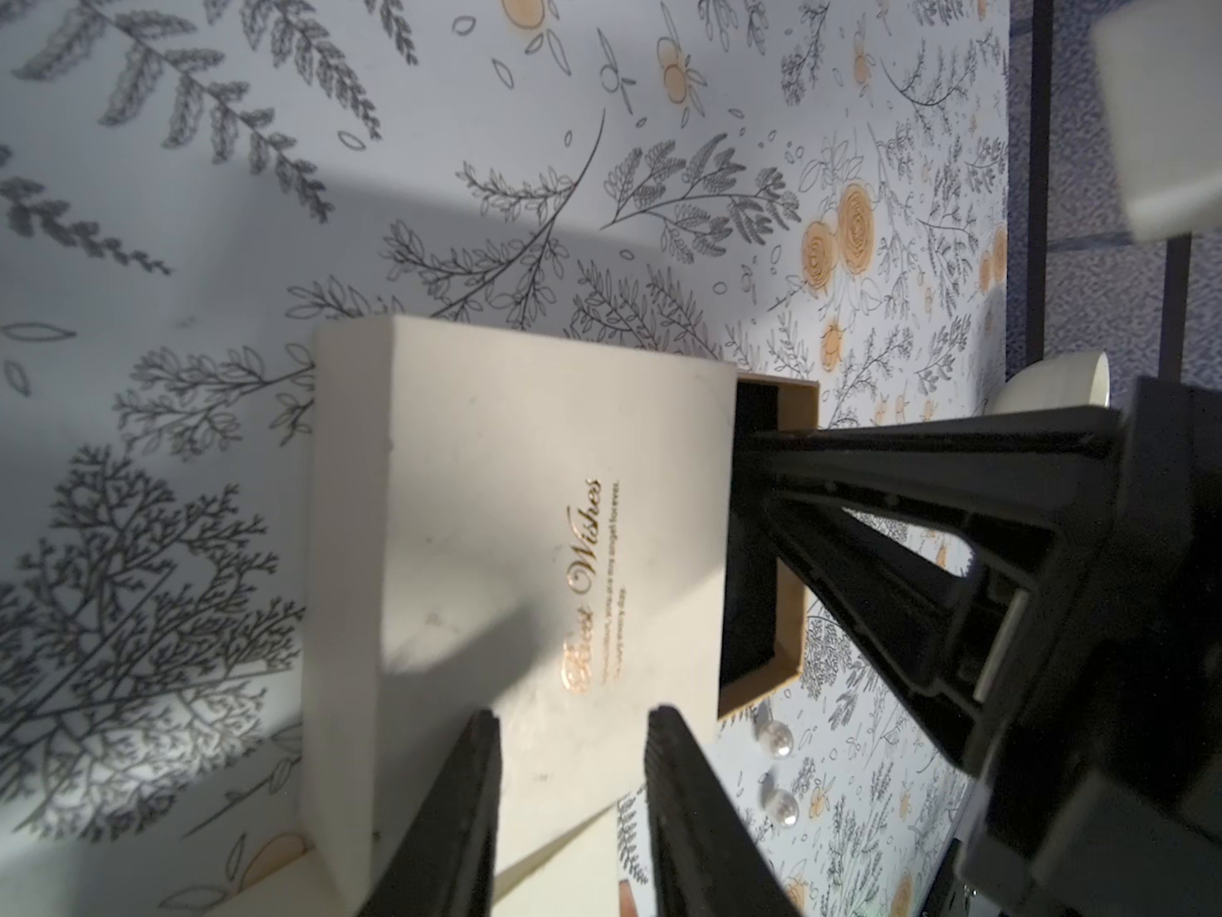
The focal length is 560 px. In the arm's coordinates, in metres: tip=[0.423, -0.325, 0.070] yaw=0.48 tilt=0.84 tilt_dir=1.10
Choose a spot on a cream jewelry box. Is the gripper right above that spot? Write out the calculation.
Cream jewelry box: pixel (510, 577)
Where the gripper would land: (528, 709)
Offset right in the picture ≈ -0.005 m
Offset up in the picture ≈ 0.024 m
Picture right, in the arm's axes = (cos(yaw), sin(yaw)) = (cos(0.48), sin(0.48)) = (0.887, 0.462)
Picture up, in the arm's axes = (-sin(yaw), cos(yaw)) = (-0.462, 0.887)
Move = offset right * picture right + offset up * picture up = -0.005 * (0.887, 0.462) + 0.024 * (-0.462, 0.887) = (-0.016, 0.019) m
Goal = tip + move = (0.423, -0.325) + (-0.016, 0.019) = (0.407, -0.306) m
Distance to move = sqrt((-0.016)^2 + 0.019^2) = 0.025 m
Lined up (within 0.02 m)? 0.025 >= 0.02, so no
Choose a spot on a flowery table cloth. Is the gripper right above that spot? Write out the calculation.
Flowery table cloth: pixel (62, 178)
Where the gripper would land: (528, 709)
Offset right in the picture ≈ -0.062 m
Offset up in the picture ≈ 0.083 m
Picture right, in the arm's axes = (cos(yaw), sin(yaw)) = (cos(0.48), sin(0.48)) = (0.887, 0.462)
Picture up, in the arm's axes = (-sin(yaw), cos(yaw)) = (-0.462, 0.887)
Move = offset right * picture right + offset up * picture up = -0.062 * (0.887, 0.462) + 0.083 * (-0.462, 0.887) = (-0.093, 0.045) m
Goal = tip + move = (0.423, -0.325) + (-0.093, 0.045) = (0.330, -0.280) m
Distance to move = sqrt((-0.093)^2 + 0.045^2) = 0.103 m
Lined up (within 0.02 m)? 0.103 >= 0.02, so no
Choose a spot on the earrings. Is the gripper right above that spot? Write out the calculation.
Earrings: pixel (780, 739)
Where the gripper would land: (528, 709)
Offset right in the picture ≈ 0.153 m
Offset up in the picture ≈ -0.076 m
Picture right, in the arm's axes = (cos(yaw), sin(yaw)) = (cos(0.48), sin(0.48)) = (0.887, 0.462)
Picture up, in the arm's axes = (-sin(yaw), cos(yaw)) = (-0.462, 0.887)
Move = offset right * picture right + offset up * picture up = 0.153 * (0.887, 0.462) + (-0.076) * (-0.462, 0.887) = (0.171, 0.003) m
Goal = tip + move = (0.423, -0.325) + (0.171, 0.003) = (0.594, -0.322) m
Distance to move = sqrt(0.171^2 + 0.003^2) = 0.171 m
Lined up (within 0.02 m)? 0.171 >= 0.02, so no
